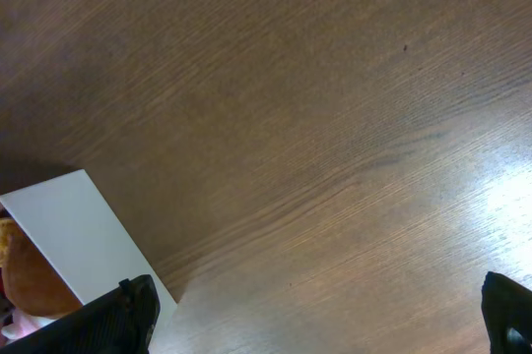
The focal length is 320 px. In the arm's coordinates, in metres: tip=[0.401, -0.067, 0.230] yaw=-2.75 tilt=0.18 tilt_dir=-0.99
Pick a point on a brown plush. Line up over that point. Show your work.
Brown plush: at (39, 294)
Going straight down, the gripper lands at: (320, 152)
Error right in the picture ≈ -0.268 m
Error up in the picture ≈ -0.130 m
Picture right, in the arm's axes = (cos(yaw), sin(yaw)) = (cos(-2.75), sin(-2.75)) = (-0.924, -0.382)
Picture up, in the arm's axes = (-sin(yaw), cos(yaw)) = (0.382, -0.924)
Move = error right × picture right + error up × picture up = -0.268 × (-0.924, -0.382) + (-0.130) × (0.382, -0.924) = (0.198, 0.222) m
Goal = tip + move = (0.401, -0.067) + (0.198, 0.222) = (0.599, 0.155) m
Distance to move = √(0.198² + 0.222²) = 0.297 m
Lined up before the move (within 0.02 m)? 0.297 ≥ 0.02, so no
